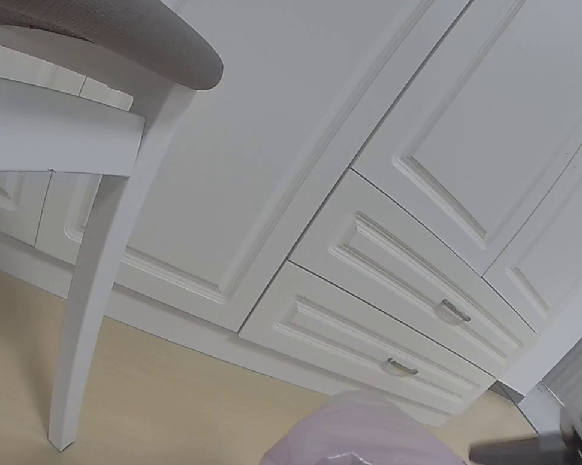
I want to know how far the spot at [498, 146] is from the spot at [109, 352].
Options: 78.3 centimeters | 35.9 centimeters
78.3 centimeters
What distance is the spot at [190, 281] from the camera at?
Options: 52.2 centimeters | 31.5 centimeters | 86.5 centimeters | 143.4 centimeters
52.2 centimeters
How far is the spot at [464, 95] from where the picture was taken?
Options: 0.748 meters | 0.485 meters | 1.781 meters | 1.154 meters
0.485 meters
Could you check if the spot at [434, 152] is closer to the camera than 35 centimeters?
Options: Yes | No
No
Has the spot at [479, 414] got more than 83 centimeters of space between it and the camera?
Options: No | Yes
Yes
